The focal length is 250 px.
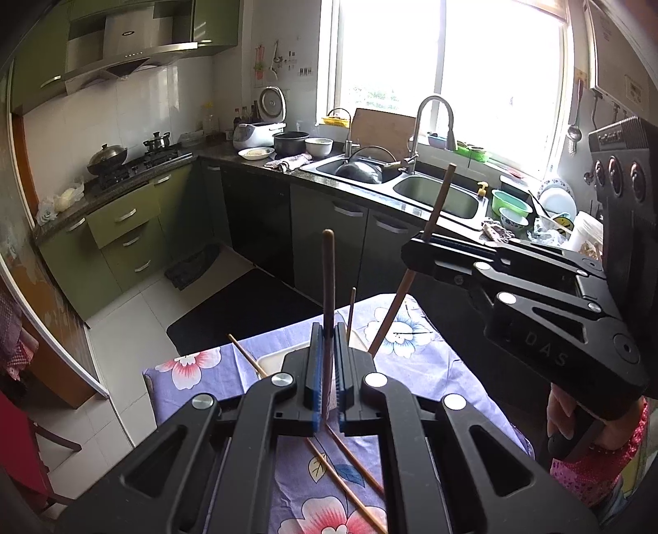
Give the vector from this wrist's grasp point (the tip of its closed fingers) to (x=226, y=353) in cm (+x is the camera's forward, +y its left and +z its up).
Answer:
(34.3, 20.5, -13.9)

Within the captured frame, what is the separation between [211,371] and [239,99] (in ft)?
6.527

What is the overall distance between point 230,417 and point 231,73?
90.40 inches

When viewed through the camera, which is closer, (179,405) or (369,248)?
(179,405)

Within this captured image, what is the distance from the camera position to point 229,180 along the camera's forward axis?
1.373 m

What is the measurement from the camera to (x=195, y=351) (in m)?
1.226

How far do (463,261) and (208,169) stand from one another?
1706 millimetres

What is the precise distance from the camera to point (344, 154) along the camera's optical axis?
1326 mm

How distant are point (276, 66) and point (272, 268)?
145.4cm

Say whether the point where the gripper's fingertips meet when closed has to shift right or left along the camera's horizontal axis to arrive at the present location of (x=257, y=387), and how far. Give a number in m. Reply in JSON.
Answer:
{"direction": "left", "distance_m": 0.023}

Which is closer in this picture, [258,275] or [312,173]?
[312,173]

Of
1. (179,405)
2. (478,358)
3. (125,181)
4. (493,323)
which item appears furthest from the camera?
(125,181)

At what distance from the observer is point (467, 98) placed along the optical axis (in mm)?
952

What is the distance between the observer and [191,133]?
1.731 metres

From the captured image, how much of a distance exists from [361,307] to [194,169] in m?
1.523

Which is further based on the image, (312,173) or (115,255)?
(115,255)

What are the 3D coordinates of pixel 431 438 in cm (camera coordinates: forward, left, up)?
(6.4, -3.4, -5.6)

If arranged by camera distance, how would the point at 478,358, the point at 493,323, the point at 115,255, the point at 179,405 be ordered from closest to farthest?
the point at 493,323 → the point at 179,405 → the point at 478,358 → the point at 115,255

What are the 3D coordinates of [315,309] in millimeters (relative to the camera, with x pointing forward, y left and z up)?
(1497, 65, -239)

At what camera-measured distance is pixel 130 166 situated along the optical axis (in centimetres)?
132.2

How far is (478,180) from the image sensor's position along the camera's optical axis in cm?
104.5

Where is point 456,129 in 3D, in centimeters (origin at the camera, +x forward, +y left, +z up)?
(108.6, -70.4, 75.8)

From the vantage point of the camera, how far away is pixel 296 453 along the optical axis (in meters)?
0.330

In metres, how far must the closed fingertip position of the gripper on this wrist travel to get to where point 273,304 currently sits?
1.430

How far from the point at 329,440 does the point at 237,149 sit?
152.9 cm

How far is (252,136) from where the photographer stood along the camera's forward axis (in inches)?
51.09

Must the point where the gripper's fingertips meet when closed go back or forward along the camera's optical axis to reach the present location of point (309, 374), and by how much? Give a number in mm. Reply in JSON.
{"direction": "back", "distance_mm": 46}
